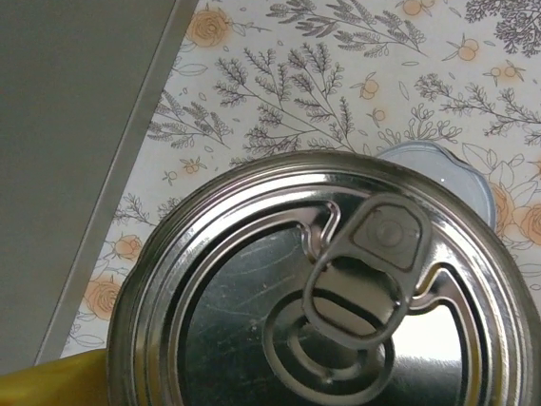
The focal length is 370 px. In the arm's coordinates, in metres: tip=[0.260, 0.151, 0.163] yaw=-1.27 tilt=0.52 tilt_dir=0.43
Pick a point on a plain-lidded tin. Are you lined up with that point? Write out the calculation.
Plain-lidded tin: pixel (321, 301)
Spot straight below the gripper: (311, 364)
Offset right in the picture: about 0.003 m
Offset up in the picture: about 0.018 m
Picture right, in the arm's axes = (cos(yaw), sin(yaw)) = (cos(-1.27), sin(-1.27)) = (0.296, -0.955)
Picture up, in the arm's axes = (-sin(yaw), cos(yaw)) = (0.955, 0.296)
Move = offset right * picture right + offset up * picture up = 0.003 * (0.296, -0.955) + 0.018 * (0.955, 0.296) = (0.018, 0.002) m
New position = tip + move = (0.260, 0.151) + (0.018, 0.002) = (0.278, 0.153) m
Distance to move = sqrt(0.018^2 + 0.002^2) = 0.018 m
Lined up (within 0.02 m)? 0.018 < 0.02, so yes
